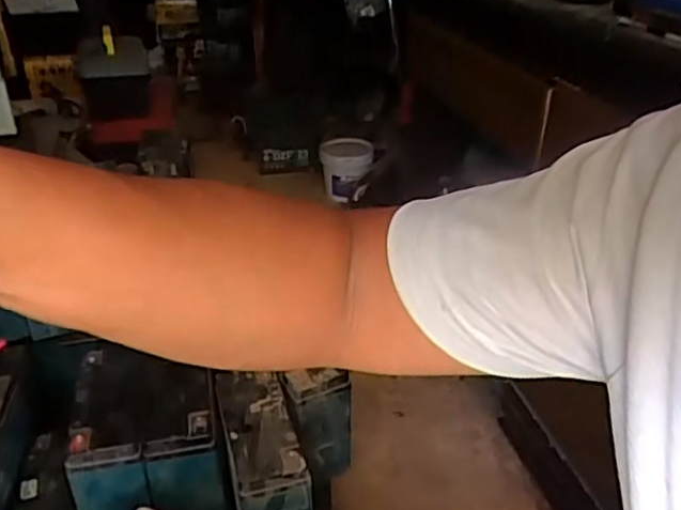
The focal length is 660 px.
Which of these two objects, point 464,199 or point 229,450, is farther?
point 229,450

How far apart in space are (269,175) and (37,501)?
1396mm

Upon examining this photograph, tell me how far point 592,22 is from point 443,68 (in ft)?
1.277

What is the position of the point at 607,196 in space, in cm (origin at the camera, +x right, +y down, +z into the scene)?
(10.7, -2.4, 26.7)

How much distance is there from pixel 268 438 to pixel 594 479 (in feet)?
1.489

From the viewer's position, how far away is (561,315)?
282 mm

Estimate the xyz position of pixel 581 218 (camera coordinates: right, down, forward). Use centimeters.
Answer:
(9.8, -1.5, 27.2)

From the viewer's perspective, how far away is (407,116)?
139.7 centimetres

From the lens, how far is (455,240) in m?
0.298

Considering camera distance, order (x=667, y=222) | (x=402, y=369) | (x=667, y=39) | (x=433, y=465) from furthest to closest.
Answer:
(x=433, y=465) > (x=667, y=39) > (x=402, y=369) > (x=667, y=222)

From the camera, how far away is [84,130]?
5.049ft

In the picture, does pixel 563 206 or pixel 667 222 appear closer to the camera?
pixel 667 222

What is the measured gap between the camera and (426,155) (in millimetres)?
1412

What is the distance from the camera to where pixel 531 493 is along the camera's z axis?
3.369ft

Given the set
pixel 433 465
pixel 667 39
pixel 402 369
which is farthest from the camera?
pixel 433 465

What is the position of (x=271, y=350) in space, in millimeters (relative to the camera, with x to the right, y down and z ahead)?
(-34, 47, 322)

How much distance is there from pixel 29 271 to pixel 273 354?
0.428ft

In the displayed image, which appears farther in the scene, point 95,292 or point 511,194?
point 511,194

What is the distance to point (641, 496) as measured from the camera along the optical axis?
25.8 cm

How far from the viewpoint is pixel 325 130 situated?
2.347 metres

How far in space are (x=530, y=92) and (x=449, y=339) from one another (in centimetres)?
79.2

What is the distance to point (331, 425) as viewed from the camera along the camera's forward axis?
32.42 inches

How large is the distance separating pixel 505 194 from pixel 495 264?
0.036m
